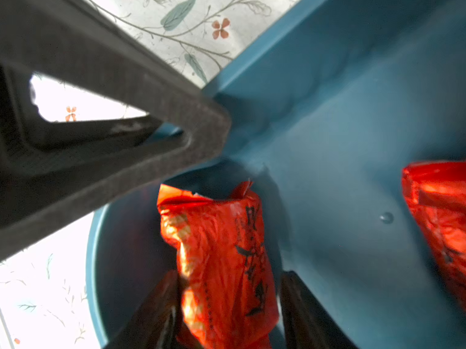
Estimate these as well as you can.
Operator: How far is the fingertip position from the red bag at (213,231) in m? Roughly is fine. Just the number.
Robot: 0.03
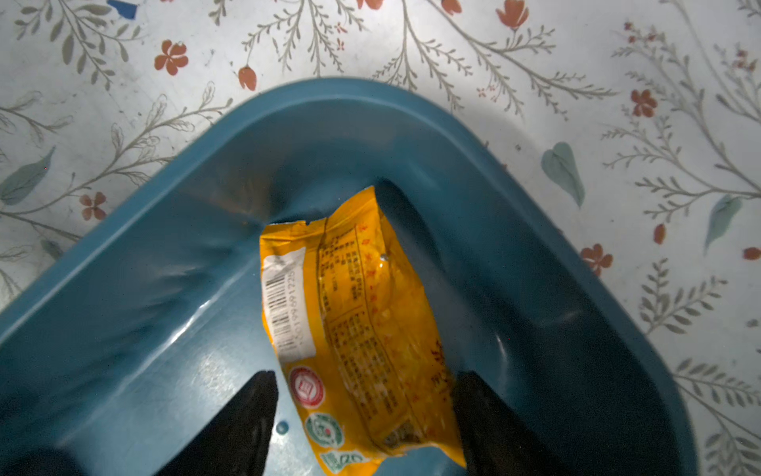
Operator: How far is the fingertip position from the orange-yellow bag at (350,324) in m? Roughly is fine. Just the number.
Robot: 0.02
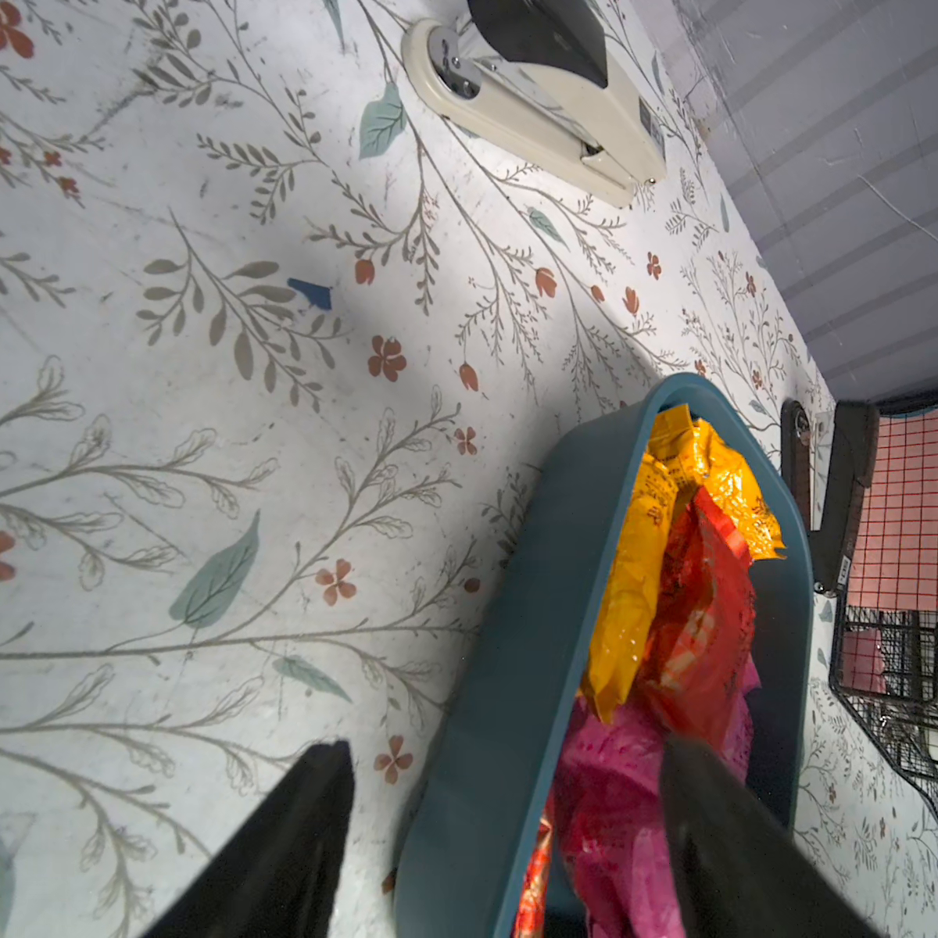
Operator: How far is the fingertip position from the red bag at (700,639) in m? Roughly is fine. Just the number.
Robot: 0.12
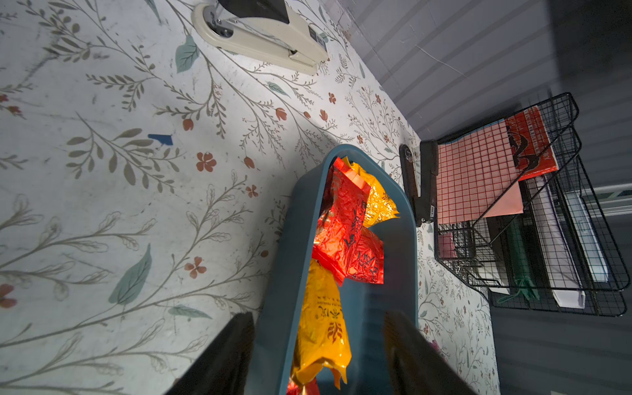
Operator: How far is the fingertip position from the yellow tea bag at (321,349) in m? Roughly is fine. Just the number.
Robot: 0.07
